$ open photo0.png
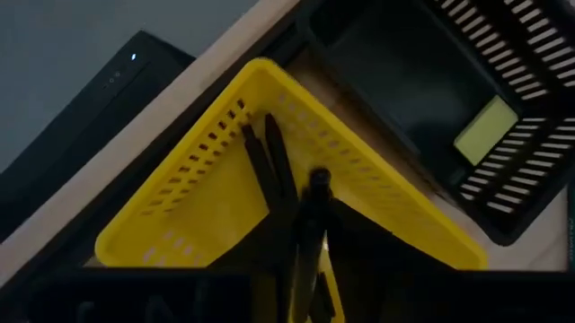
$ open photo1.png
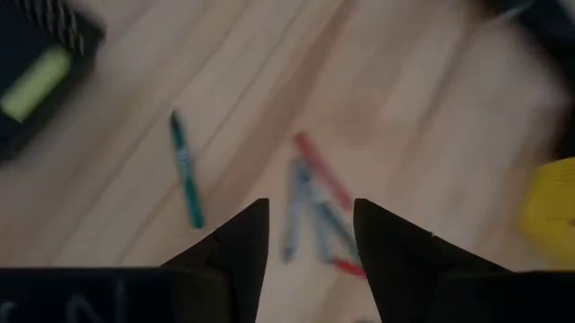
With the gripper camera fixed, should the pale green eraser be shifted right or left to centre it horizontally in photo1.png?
right
